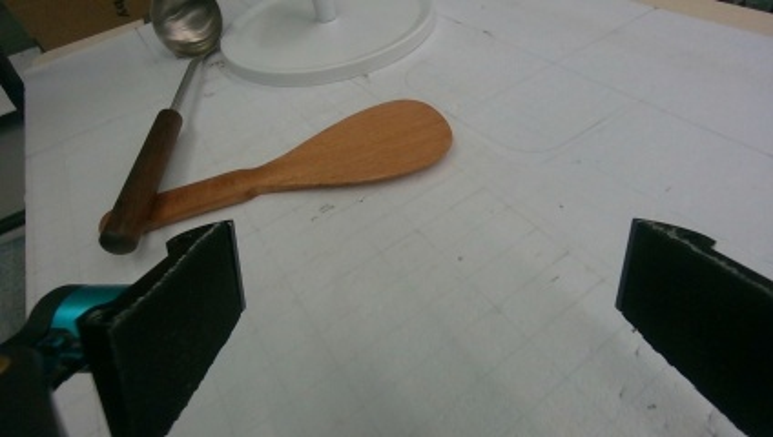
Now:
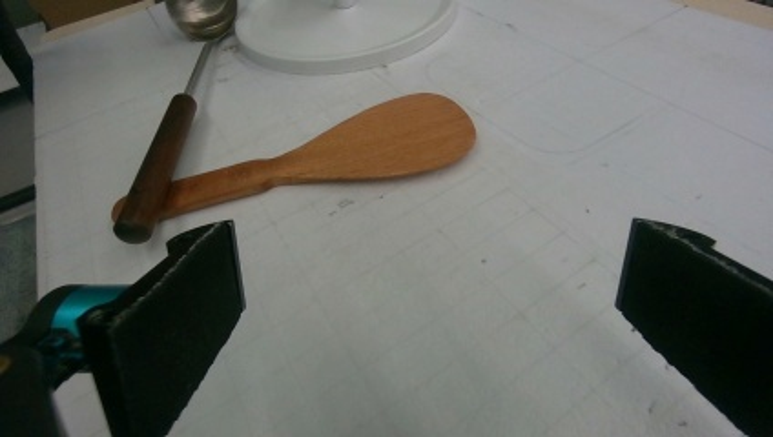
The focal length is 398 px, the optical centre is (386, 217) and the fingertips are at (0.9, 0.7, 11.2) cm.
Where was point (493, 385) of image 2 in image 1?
[469, 377]
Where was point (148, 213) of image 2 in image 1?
[134, 225]
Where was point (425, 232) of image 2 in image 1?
[403, 232]
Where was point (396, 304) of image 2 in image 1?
[375, 303]
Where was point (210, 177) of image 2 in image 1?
[195, 188]
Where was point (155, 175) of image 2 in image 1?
[141, 188]
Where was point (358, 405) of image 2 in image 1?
[338, 401]
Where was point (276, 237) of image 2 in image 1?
[259, 243]
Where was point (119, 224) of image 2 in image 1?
[105, 236]
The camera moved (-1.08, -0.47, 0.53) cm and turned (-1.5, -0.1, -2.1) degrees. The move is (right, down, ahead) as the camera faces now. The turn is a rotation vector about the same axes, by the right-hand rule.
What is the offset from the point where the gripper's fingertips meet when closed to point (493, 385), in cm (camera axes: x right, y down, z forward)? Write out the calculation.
In image 1: (469, 377)
Lens distortion: small
Without the rotation = (469, 377) rotated by (1.5, 0.1, 2.1) degrees = (463, 368)
Shift in x = 463 − 493 = -30 px
Pixels from centre = 463 − 386 = 77 px
Depth = (focal length × move right − pixels from centre × move ahead) / shift = (398 × (-1.08) − 77 × 0.53) / (-30) = (-429.84 − 40.81) / (-30) = -470.65 / (-30) = 15.7 cm
Right of the camera = (x − centre x) × depth / focal length = (493 − 386) × 15.7 / 398 = 4.2 cm
Down from the camera = (y − centre y) × depth / focal length = (385 − 217) × 15.7 / 398 = 6.6 cm
From the fingertips = (right, down, depth) − fingertips = (4.2, 6.6, 15.7) − (0.9, 0.7, 11.2) = (3.3, 5.9, 4.5) cm
Would closing now pinch that exact spot? no
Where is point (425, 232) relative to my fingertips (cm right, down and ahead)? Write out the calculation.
In image 1: (403, 232)
Lens distortion: small
Without the rotation = (403, 232) rotated by (1.5, 0.1, 2.1) degrees = (403, 222)
Shift in x = 403 − 425 = -22 px
Pixels from centre = 403 − 386 = 17 px
Depth = (focal length × move right − pixels from centre × move ahead) / shift = (398 × (-1.08) − 17 × 0.53) / (-22) = (-429.84 − 9.01) / (-22) = -438.85 / (-22) = 19.9 cm
Right of the camera = (x − centre x) × depth / focal length = (425 − 386) × 19.9 / 398 = 1.9 cm
Down from the camera = (y − centre y) × depth / focal length = (232 − 217) × 19.9 / 398 = 0.8 cm
From the fingertips = (right, down, depth) − fingertips = (1.9, 0.8, 19.9) − (0.9, 0.7, 11.2) = (1.0, 0.1, 8.7) cm
Would closing now pinch that exact spot? no
